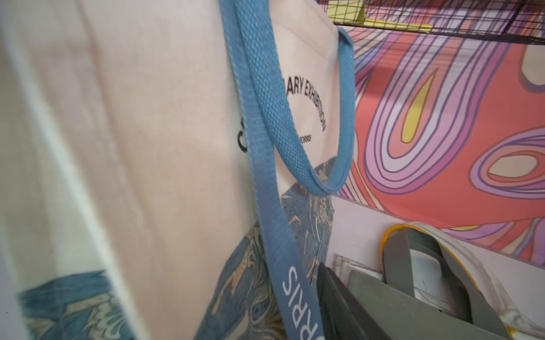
Question: Counting pixel columns from the left edge, does the bag located at [129, 86] come before the middle column? Answer in JSON.
Answer: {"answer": "yes"}

Question: In a left-right mirrored copy of this photo, which side shows the bag located at [129, 86], left or right? Answer in JSON.
Answer: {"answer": "right"}

Question: To come at the grey strap located at [475, 312] from its side facing the gripper, should you approach it from its left or right, in the camera's view? Answer in JSON.
Answer: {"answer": "left"}

Question: If the grey strap located at [475, 312] slid a bit leftward in the camera's view, would the room between it and the gripper become larger or smaller? Answer in JSON.
Answer: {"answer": "smaller"}

